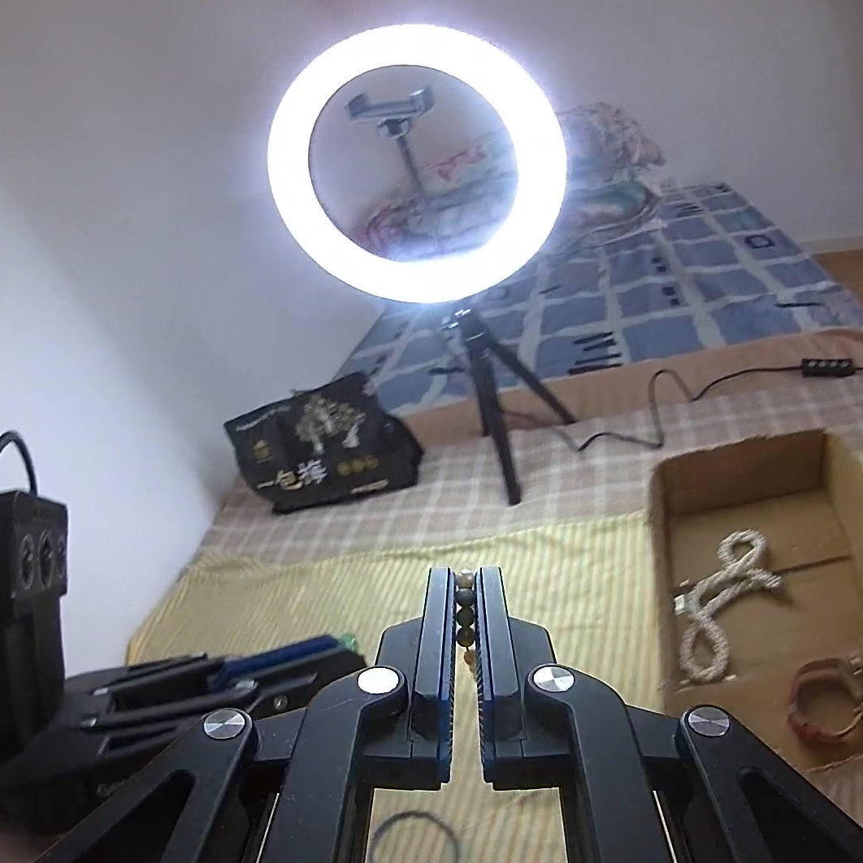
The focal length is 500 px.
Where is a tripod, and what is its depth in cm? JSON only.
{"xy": [480, 346], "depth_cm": 49.4}
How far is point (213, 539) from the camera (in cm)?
68.7
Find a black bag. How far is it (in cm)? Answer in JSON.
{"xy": [322, 445], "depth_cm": 60.3}
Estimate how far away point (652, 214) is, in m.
1.024
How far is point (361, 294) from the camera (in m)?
1.226
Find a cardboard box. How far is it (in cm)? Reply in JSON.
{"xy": [850, 596], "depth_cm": 27.8}
